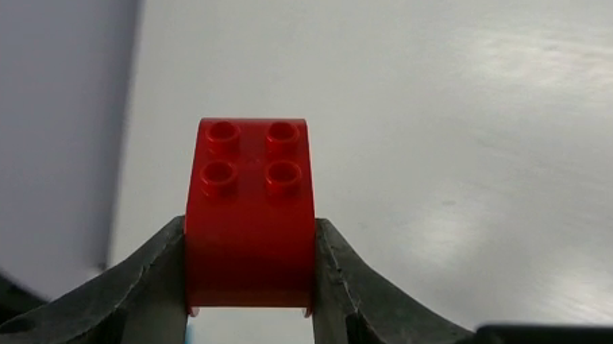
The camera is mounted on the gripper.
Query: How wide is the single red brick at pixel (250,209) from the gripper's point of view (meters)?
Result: About 0.032 m
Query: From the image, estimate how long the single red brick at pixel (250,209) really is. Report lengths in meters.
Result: About 0.053 m
